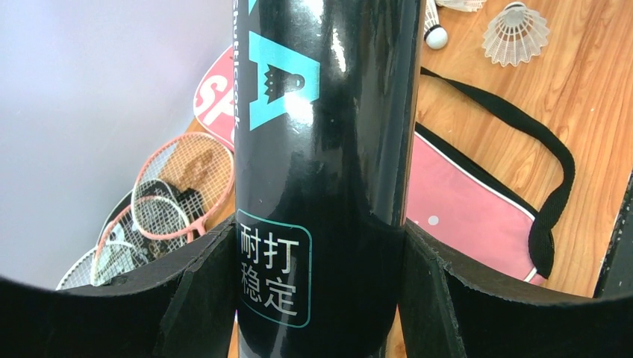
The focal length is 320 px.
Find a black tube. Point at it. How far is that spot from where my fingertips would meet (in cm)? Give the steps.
Where the fingertips would meet: at (319, 220), depth ≈ 14.9 cm
Black tube: at (326, 65), depth ≈ 8.4 cm
Ahead = object depth - fingertip depth = 8.4 - 14.9 = -6.5 cm
Right of the fingertips ≈ 0.2 cm
Down from the fingertips ≈ -4.8 cm
Distance = sqrt(ahead^2 + right^2 + down^2) = sqrt((-6.5)^2 + 0.2^2 + (-4.8)^2) = 8.1 cm
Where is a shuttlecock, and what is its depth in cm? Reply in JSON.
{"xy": [515, 36], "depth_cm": 34.8}
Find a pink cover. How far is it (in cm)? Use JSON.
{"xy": [471, 218], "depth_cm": 30.3}
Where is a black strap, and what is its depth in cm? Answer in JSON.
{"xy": [499, 107], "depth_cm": 34.8}
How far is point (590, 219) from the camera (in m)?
0.268
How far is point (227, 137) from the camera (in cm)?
57.1
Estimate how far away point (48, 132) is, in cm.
55.1
